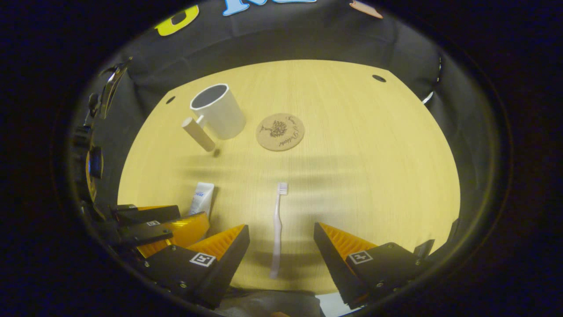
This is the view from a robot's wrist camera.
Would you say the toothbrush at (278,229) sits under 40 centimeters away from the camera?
Yes.
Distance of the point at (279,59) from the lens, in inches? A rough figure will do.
17 inches.
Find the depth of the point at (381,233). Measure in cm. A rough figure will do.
16 centimeters.
